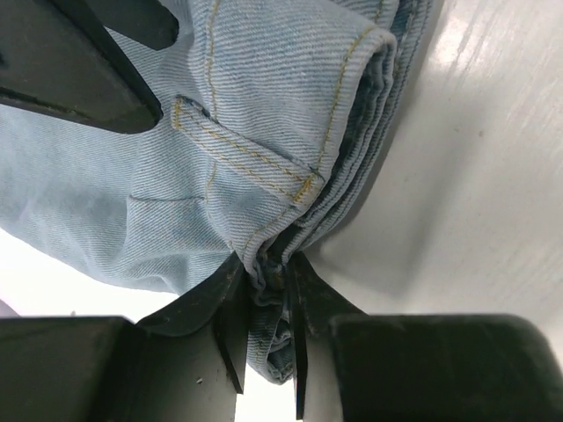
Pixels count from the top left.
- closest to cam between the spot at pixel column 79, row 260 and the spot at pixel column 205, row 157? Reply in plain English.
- The spot at pixel column 205, row 157 is nearer the lens.
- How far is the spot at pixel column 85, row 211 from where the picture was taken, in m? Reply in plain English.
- It's about 0.198 m away.
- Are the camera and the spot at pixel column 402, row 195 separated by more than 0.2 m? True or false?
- false
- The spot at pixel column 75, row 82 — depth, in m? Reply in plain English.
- Roughly 0.093 m from the viewpoint.
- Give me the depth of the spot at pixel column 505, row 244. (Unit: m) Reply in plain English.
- 0.108 m.
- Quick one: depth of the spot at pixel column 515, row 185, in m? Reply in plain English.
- Its depth is about 0.098 m.
